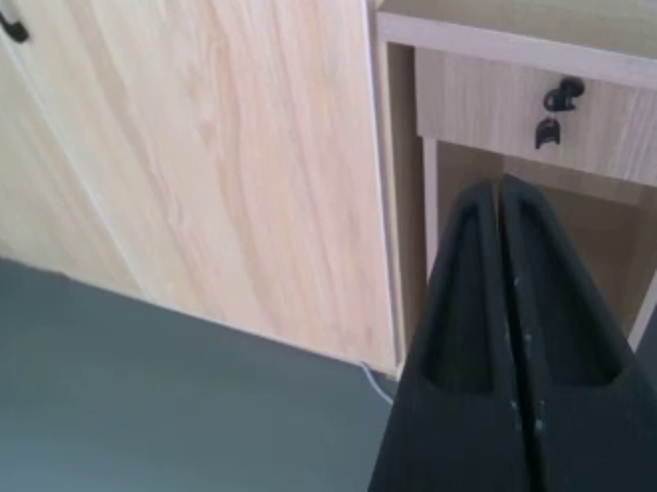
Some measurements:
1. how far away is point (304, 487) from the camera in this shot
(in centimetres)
102.7
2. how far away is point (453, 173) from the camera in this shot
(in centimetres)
77.2
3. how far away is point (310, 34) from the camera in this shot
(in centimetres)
62.2
